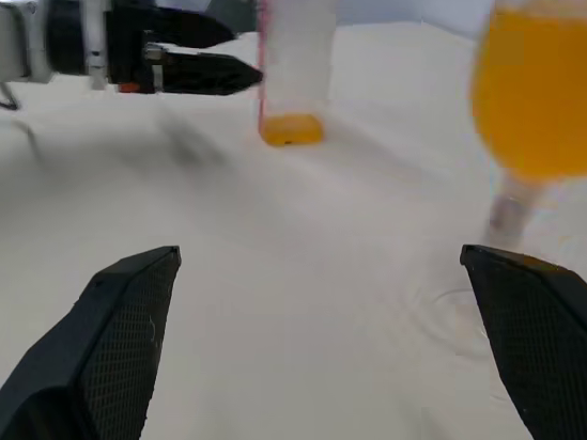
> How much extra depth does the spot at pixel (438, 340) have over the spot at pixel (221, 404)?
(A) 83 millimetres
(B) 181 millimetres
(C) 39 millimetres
C
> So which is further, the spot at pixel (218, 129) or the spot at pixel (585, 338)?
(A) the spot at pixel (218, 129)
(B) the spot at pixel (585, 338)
A
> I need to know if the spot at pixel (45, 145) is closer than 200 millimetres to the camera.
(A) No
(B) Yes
A
